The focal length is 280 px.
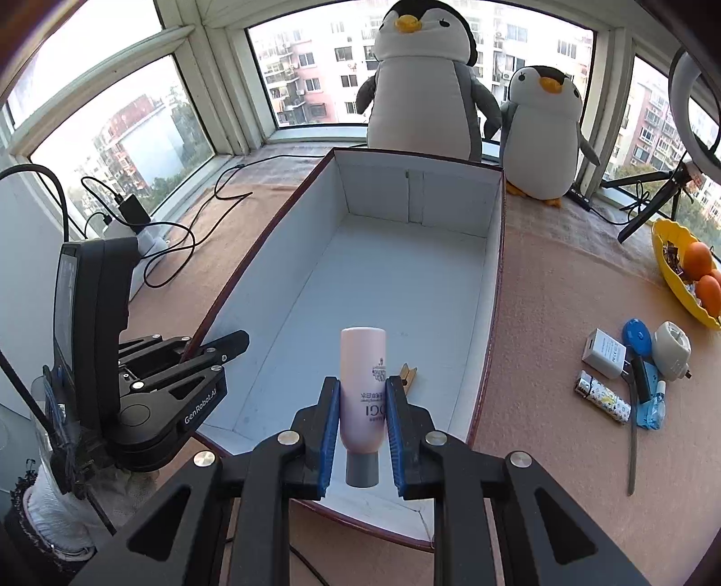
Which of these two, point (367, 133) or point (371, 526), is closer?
point (371, 526)

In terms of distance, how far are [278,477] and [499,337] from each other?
0.798 ft

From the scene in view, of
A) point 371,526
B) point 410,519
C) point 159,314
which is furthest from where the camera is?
point 159,314

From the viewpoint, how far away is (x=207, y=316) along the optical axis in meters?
0.180

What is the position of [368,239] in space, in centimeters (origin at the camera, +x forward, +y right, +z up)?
(32.9, 0.9, 8.9)

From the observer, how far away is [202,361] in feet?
0.505

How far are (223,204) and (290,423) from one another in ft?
1.329

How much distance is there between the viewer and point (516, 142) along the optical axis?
0.288 meters

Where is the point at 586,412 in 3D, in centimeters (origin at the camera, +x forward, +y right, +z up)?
(19.1, 21.8, -9.6)

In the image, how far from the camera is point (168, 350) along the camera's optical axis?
0.563 feet

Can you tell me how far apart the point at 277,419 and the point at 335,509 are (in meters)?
0.136

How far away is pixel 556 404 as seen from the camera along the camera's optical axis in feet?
0.664

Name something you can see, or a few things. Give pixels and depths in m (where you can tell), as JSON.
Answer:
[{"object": "white charger", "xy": [604, 351]}, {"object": "blue lid", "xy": [638, 335]}, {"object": "yellow bowl", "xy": [668, 274]}, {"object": "pale pink tube", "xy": [362, 388], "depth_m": 0.108}, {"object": "wooden clothespin", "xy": [408, 374]}, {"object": "patterned lighter", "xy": [601, 396]}]

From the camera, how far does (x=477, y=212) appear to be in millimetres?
282

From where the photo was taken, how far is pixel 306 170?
44.6cm

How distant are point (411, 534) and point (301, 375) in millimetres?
178

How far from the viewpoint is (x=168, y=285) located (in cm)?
34.9

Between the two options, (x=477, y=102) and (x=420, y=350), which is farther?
(x=477, y=102)
